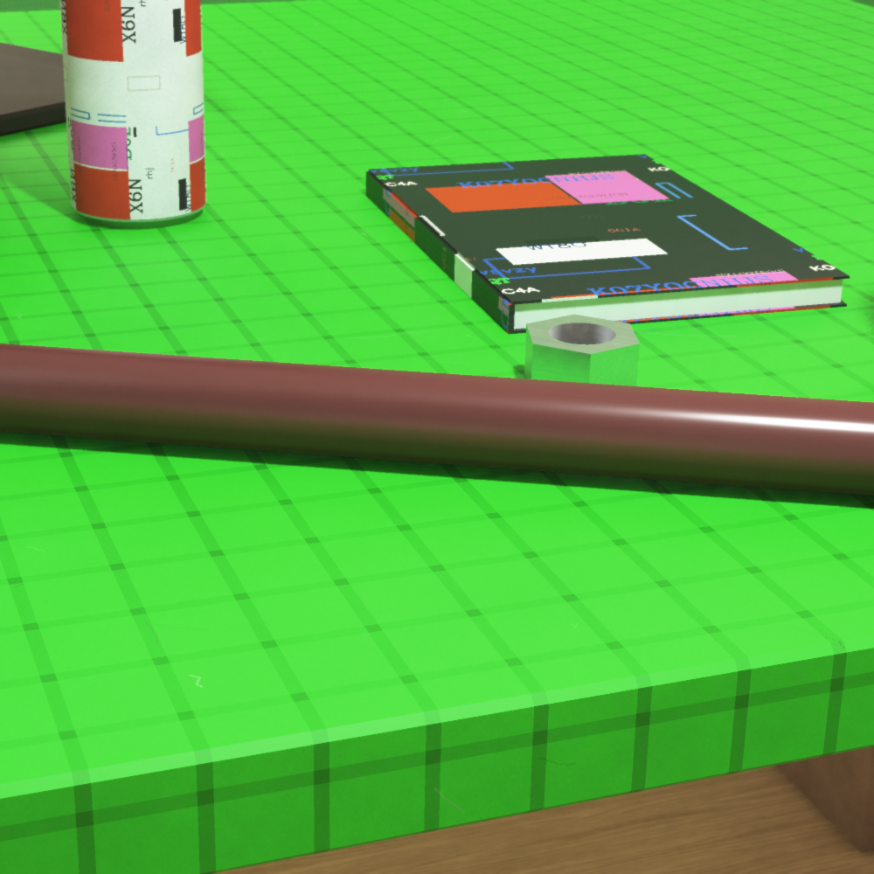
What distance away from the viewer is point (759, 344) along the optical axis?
2.000 ft

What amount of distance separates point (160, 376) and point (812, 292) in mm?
250

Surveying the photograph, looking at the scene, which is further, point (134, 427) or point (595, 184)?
point (595, 184)

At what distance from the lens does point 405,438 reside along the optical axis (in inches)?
19.59

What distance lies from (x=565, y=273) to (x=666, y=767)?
0.26 metres

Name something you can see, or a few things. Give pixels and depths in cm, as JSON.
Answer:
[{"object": "nut", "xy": [582, 350], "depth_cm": 54.9}]

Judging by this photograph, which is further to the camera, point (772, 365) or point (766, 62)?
point (766, 62)

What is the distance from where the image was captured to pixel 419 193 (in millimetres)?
736

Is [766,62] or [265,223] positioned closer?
[265,223]

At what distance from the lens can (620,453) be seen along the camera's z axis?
19.31 inches

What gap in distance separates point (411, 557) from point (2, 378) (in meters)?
0.13

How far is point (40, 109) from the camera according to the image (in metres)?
0.87

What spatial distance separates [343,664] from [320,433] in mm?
107

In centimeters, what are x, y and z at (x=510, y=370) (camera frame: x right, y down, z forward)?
(2.3, -2.1, 58.3)

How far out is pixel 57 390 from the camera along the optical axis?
508 mm

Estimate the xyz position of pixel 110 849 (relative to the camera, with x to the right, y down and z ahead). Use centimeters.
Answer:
(-6.5, 8.2, 37.3)

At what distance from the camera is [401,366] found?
58.4 centimetres

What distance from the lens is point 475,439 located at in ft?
1.62
